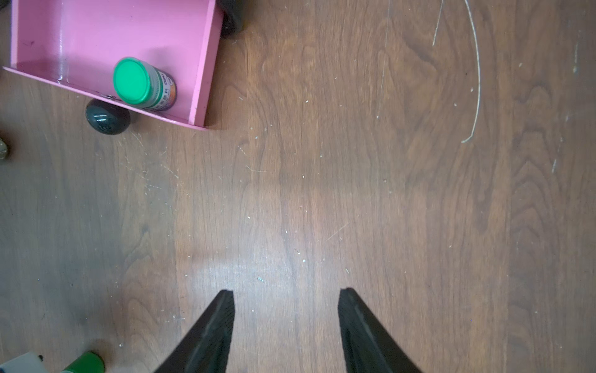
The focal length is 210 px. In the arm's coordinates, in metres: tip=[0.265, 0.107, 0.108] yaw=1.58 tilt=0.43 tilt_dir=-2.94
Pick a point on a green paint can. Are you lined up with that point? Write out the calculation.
Green paint can: at (90, 360)
Where the gripper would land: (300, 237)
Offset right in the picture ≈ -0.222 m
Offset up in the picture ≈ -0.130 m
Picture right, in the arm's axes = (cos(yaw), sin(yaw)) = (cos(1.58), sin(1.58)) = (-0.009, 1.000)
Picture up, in the arm's axes = (-sin(yaw), cos(yaw)) = (-1.000, -0.009)
Move = offset right * picture right + offset up * picture up = -0.222 * (-0.009, 1.000) + (-0.130) * (-1.000, -0.009) = (0.132, -0.221) m
Target = tip + move = (0.265, 0.107) + (0.132, -0.221) = (0.397, -0.114) m
Length of the move = sqrt(0.132^2 + (-0.221)^2) = 0.257 m
Lined up (within 0.02 m)? 0.257 >= 0.02, so no
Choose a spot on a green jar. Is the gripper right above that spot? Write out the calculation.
Green jar: at (143, 86)
Where the gripper would land: (300, 237)
Offset right in the picture ≈ -0.121 m
Offset up in the picture ≈ 0.118 m
Picture right, in the arm's axes = (cos(yaw), sin(yaw)) = (cos(1.58), sin(1.58)) = (-0.009, 1.000)
Picture up, in the arm's axes = (-sin(yaw), cos(yaw)) = (-1.000, -0.009)
Move = offset right * picture right + offset up * picture up = -0.121 * (-0.009, 1.000) + 0.118 * (-1.000, -0.009) = (-0.117, -0.122) m
Target = tip + move = (0.265, 0.107) + (-0.117, -0.122) = (0.148, -0.015) m
Length of the move = sqrt((-0.117)^2 + (-0.122)^2) = 0.169 m
Lined up (within 0.02 m)? 0.169 >= 0.02, so no
